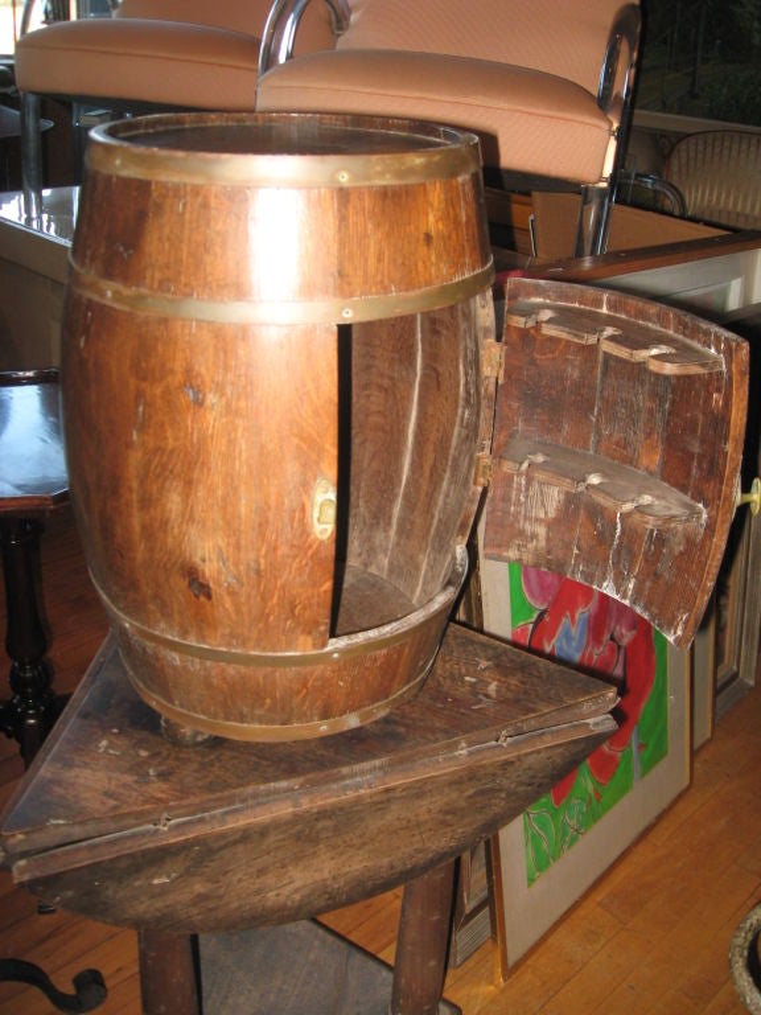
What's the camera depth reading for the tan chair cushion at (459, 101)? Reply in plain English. Somewhere near 2.21 m.
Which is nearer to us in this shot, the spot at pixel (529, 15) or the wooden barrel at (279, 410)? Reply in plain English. That's the wooden barrel at (279, 410).
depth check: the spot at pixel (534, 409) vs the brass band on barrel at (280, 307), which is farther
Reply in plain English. I think the spot at pixel (534, 409).
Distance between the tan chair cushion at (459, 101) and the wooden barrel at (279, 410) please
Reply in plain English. approx 1.08 m
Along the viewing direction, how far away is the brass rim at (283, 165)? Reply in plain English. The brass rim at (283, 165) sits about 1.21 m away.
